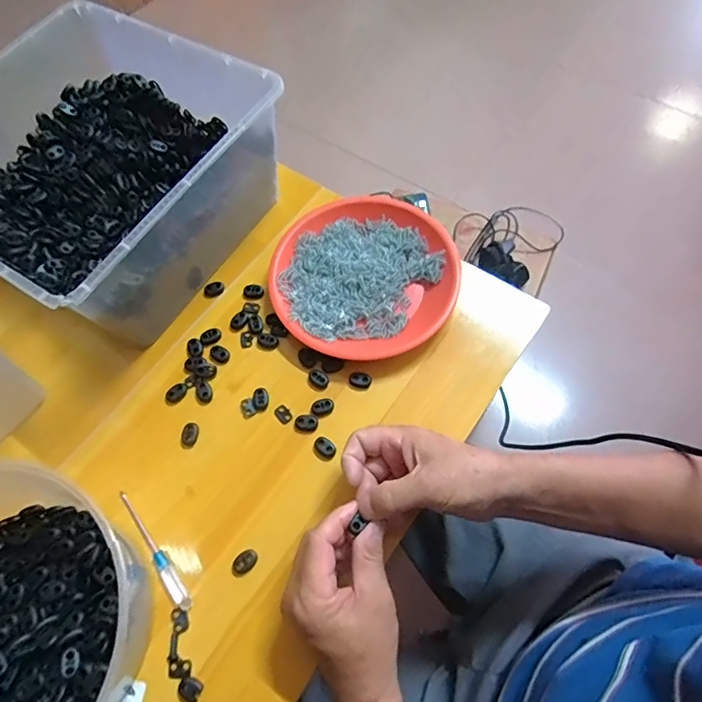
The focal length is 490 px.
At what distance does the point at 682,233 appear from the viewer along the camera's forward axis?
1.575 m

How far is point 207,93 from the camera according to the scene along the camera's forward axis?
0.541 m

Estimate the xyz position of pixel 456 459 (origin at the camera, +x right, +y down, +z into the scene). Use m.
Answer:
(0.079, 0.081, 0.366)

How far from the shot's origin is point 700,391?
3.346 feet

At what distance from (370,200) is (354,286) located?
10.9cm

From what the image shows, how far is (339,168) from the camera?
1.319m

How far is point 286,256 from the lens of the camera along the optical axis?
52.9 cm

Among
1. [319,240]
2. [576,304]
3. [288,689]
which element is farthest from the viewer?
[576,304]

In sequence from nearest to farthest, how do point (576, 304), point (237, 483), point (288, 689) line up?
point (288, 689) < point (237, 483) < point (576, 304)

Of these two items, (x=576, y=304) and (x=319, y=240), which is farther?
(x=576, y=304)

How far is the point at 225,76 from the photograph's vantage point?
50.5 cm

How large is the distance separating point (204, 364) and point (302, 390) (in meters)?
0.105

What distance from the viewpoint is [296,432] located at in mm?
468

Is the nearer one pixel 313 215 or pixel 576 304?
pixel 313 215

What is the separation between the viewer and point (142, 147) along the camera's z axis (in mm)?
564

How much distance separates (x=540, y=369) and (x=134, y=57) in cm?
97.0

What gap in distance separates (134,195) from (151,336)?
0.557 ft

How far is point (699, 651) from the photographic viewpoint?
0.270 metres

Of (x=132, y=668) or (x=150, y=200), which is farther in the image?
(x=150, y=200)

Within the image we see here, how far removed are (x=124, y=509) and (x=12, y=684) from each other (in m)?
0.141

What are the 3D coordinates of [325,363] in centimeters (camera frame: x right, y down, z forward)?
(-2.6, 1.2, 49.3)

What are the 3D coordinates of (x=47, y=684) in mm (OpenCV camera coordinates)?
(-226, 248, 364)

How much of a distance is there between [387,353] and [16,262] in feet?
1.299
